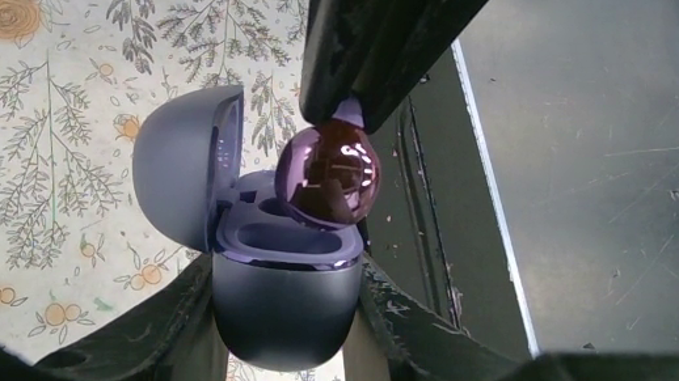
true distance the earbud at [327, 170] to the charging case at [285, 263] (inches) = 0.7
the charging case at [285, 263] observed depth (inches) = 3.7
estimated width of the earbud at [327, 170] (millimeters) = 18
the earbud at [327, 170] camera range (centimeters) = 9.5
